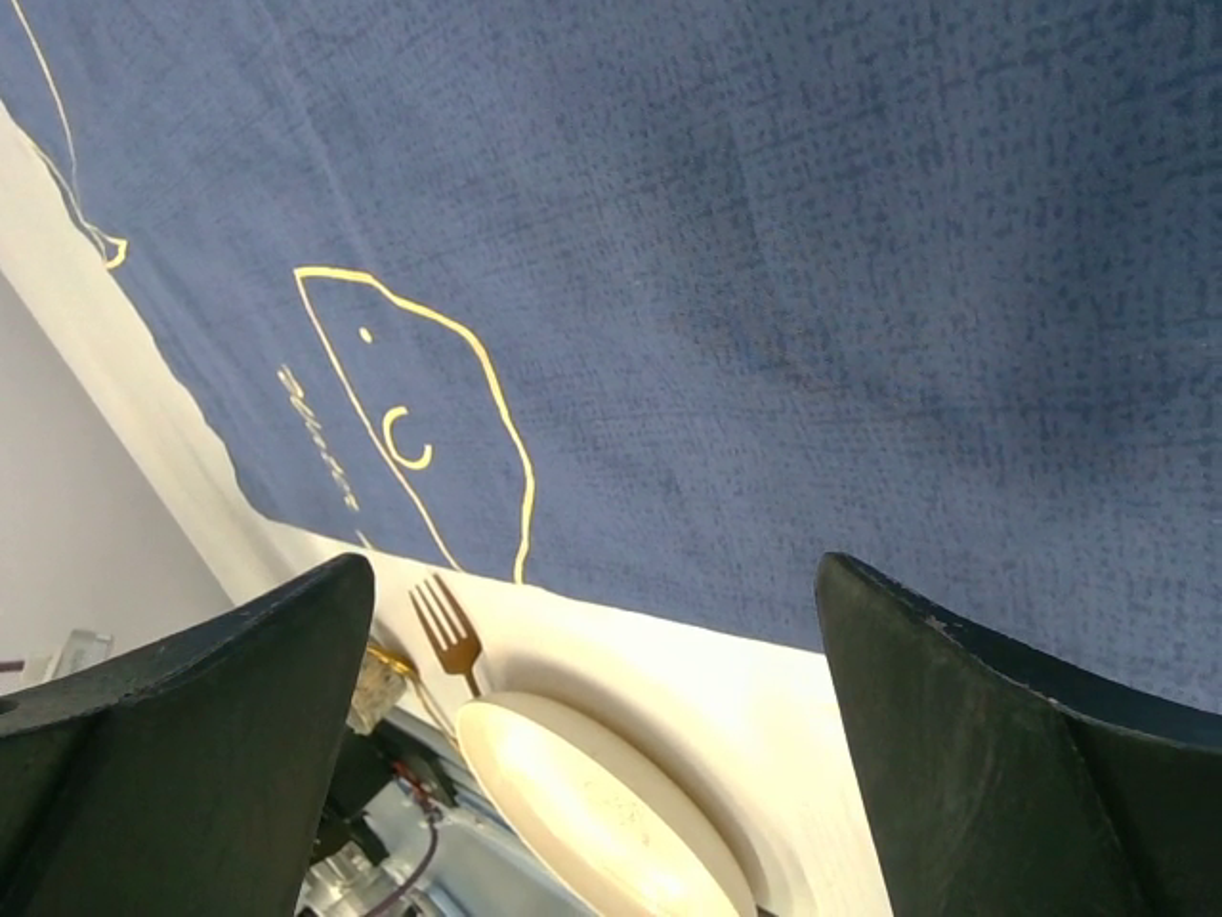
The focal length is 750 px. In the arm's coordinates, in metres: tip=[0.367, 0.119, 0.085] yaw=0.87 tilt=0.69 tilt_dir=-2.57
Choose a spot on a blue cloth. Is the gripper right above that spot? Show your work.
Blue cloth: at (850, 276)
Where the gripper would land: (759, 413)
Error right in the picture ≈ 0.016 m
Error up in the picture ≈ 0.043 m
Picture right, in the arm's axes = (cos(yaw), sin(yaw)) = (cos(0.87), sin(0.87)) = (0.645, 0.764)
Picture up, in the arm's axes = (-sin(yaw), cos(yaw)) = (-0.764, 0.645)
Move = error right · picture right + error up · picture up = 0.016 · (0.645, 0.764) + 0.043 · (-0.764, 0.645) = (-0.023, 0.040) m
Goal = tip + move = (0.367, 0.119) + (-0.023, 0.040) = (0.344, 0.159) m
Length of the move = √((-0.023)² + 0.040²) = 0.046 m
Lined up (within 0.02 m)? 0.046 ≥ 0.02, so no
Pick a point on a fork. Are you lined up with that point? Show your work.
Fork: at (455, 644)
Where the gripper would land: (759, 413)
Error right in the picture ≈ -0.154 m
Error up in the picture ≈ -0.223 m
Picture right, in the arm's axes = (cos(yaw), sin(yaw)) = (cos(0.87), sin(0.87)) = (0.645, 0.764)
Picture up, in the arm's axes = (-sin(yaw), cos(yaw)) = (-0.764, 0.645)
Move = error right · picture right + error up · picture up = -0.154 · (0.645, 0.764) + (-0.223) · (-0.764, 0.645) = (0.071, -0.261) m
Goal = tip + move = (0.367, 0.119) + (0.071, -0.261) = (0.438, -0.142) m
Length of the move = √(0.071² + (-0.261)²) = 0.270 m
Lined up (within 0.02 m)? 0.270 ≥ 0.02, so no
